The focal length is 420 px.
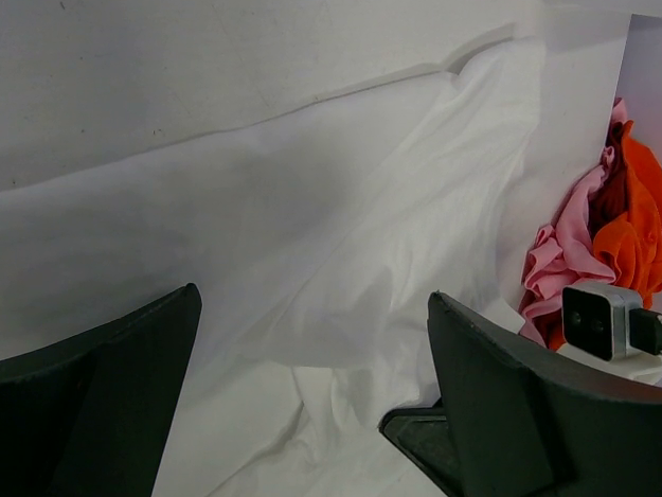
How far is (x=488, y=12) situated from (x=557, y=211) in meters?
0.260

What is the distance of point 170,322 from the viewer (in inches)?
4.81

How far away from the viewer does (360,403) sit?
0.840 feet

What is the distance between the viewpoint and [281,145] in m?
0.169

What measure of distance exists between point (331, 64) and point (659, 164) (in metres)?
0.545

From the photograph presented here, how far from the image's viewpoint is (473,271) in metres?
0.328

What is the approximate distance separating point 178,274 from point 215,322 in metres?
0.028

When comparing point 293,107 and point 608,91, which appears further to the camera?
point 608,91

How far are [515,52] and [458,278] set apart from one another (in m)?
0.154

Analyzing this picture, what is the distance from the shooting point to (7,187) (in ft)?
0.370

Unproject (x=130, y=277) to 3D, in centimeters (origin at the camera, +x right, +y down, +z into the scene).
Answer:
(-6.9, 1.0, 14.1)

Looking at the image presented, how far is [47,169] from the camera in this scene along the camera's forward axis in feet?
0.387

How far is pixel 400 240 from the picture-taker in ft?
0.787

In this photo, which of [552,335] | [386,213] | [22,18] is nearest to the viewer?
[22,18]

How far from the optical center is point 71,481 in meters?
0.078

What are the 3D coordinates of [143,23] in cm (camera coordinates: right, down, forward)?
(-5.7, -6.9, 12.6)

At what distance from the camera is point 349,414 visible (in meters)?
0.252

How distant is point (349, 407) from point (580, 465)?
7.96 inches

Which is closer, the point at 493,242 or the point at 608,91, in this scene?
the point at 493,242

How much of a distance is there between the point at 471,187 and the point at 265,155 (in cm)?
17.0

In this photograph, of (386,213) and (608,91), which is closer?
(386,213)

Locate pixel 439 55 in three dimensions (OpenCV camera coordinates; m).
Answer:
(0.060, -0.107, 0.230)

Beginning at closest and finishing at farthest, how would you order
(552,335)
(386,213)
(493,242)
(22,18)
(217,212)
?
(22,18) < (217,212) < (386,213) < (493,242) < (552,335)
